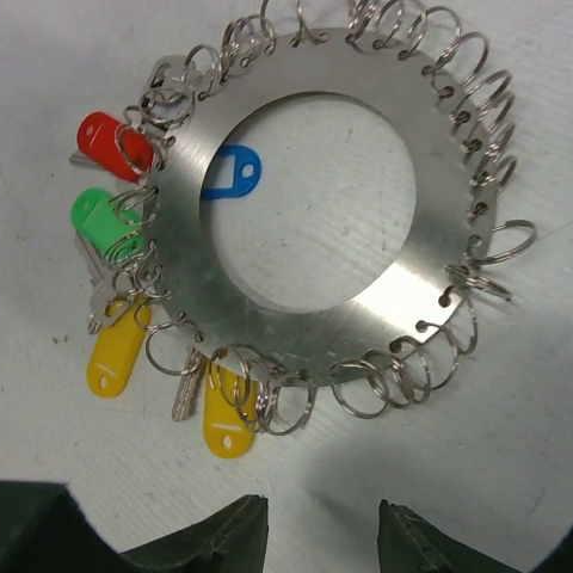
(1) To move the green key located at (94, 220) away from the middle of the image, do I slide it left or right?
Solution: left
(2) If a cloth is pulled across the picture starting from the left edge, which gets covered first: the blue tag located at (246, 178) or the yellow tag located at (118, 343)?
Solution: the yellow tag
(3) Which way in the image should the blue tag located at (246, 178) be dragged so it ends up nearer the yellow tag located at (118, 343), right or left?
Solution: left
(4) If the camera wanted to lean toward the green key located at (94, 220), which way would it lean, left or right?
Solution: left
